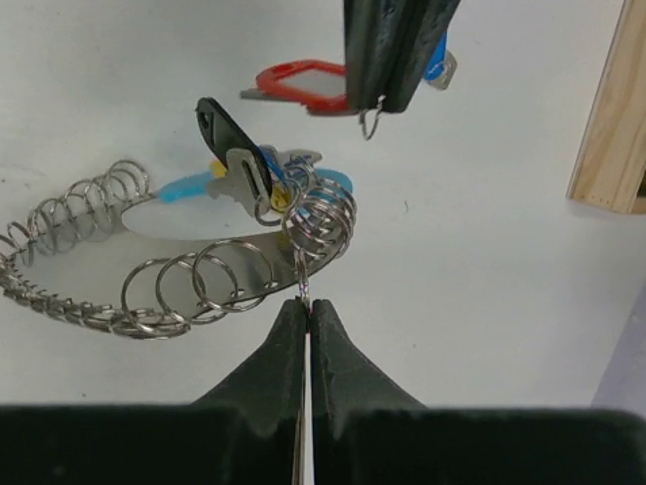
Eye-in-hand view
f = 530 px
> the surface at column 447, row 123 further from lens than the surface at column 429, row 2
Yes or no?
Yes.
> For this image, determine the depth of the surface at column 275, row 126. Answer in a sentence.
The camera's distance to the surface at column 275, row 126 comes out to 12.2 inches.
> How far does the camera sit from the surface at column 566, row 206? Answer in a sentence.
Along the camera's viewing axis, the surface at column 566, row 206 is 19.0 inches out.
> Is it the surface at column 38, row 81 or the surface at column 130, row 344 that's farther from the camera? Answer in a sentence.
From the camera's viewpoint, the farther of the surface at column 38, row 81 and the surface at column 130, row 344 is the surface at column 130, row 344.
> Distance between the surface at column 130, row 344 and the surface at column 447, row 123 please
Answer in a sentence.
From the surface at column 130, row 344 to the surface at column 447, row 123 it is 10.1 inches.
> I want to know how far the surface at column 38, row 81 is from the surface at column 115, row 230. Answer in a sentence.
The actual distance between the surface at column 38, row 81 and the surface at column 115, row 230 is close to 3.2 inches.
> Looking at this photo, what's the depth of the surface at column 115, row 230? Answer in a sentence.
Judging by eye, the surface at column 115, row 230 is 11.0 inches from the camera.
